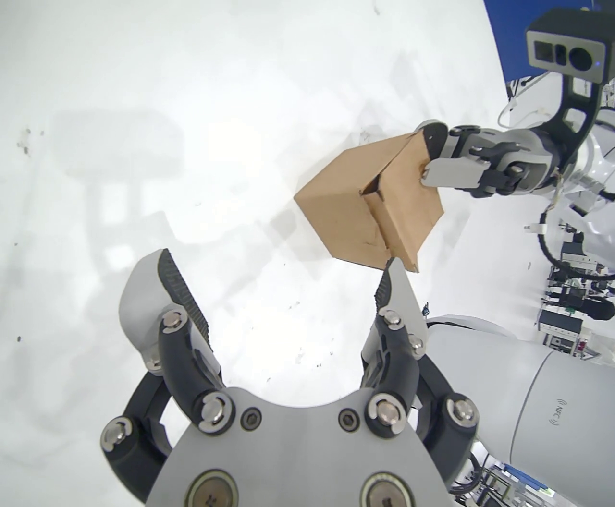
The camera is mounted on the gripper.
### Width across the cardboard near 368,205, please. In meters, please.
0.128 meters wide.

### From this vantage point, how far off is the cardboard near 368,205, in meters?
0.160 meters or so.

